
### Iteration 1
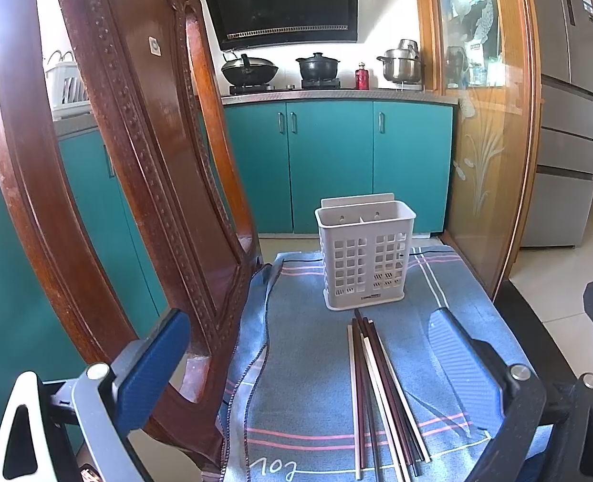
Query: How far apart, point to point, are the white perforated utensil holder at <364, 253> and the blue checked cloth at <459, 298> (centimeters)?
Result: around 18.9 centimeters
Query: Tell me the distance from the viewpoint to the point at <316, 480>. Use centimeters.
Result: around 21.7 centimeters
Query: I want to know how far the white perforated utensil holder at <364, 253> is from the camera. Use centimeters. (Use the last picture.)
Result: around 42.0 centimeters

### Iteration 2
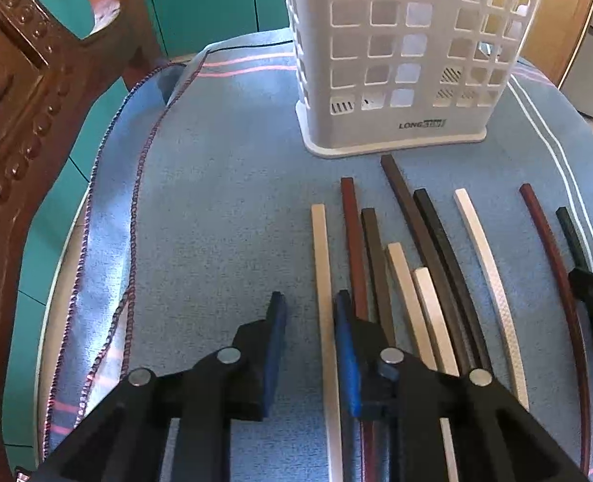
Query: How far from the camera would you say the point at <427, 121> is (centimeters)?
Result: around 15.2 centimeters
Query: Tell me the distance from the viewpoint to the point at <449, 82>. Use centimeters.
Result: around 12.7 centimeters
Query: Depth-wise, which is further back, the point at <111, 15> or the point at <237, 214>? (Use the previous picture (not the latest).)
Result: the point at <237, 214>
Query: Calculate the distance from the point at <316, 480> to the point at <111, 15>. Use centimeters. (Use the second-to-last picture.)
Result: around 46.6 centimeters
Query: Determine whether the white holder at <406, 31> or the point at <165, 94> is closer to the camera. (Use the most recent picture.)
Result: the white holder at <406, 31>
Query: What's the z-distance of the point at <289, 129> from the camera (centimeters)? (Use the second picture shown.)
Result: around 17.6 centimeters
